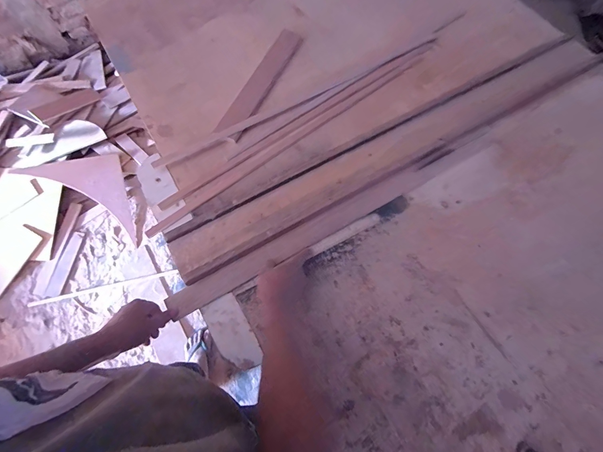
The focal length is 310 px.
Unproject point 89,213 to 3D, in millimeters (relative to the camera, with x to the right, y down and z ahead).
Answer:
(-1000, -62, 1479)

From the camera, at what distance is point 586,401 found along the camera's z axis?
56.4cm

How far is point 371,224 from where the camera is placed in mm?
705

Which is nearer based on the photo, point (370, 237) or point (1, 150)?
point (370, 237)

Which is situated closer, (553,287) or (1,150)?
(553,287)

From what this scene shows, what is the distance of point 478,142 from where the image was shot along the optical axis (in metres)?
0.75

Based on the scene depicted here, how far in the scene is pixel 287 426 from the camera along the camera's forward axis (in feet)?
1.87

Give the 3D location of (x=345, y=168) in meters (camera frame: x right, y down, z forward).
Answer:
(0.103, -0.136, 0.720)

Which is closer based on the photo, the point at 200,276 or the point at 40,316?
the point at 200,276

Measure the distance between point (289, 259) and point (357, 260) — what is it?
147 millimetres

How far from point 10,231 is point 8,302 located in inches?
12.22

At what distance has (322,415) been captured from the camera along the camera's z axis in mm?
575

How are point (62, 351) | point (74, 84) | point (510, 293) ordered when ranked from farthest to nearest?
1. point (74, 84)
2. point (510, 293)
3. point (62, 351)

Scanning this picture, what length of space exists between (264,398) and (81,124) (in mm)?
1615

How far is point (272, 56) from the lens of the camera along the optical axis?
856mm

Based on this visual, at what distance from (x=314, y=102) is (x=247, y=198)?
325 mm

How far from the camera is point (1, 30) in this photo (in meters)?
1.44

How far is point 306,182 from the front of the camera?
0.72m

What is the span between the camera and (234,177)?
0.75 metres

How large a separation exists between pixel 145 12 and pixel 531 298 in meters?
1.30

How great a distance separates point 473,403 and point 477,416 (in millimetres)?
20

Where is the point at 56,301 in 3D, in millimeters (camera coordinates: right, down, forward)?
(-1045, 318, 1352)

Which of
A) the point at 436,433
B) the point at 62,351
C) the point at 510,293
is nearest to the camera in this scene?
the point at 62,351
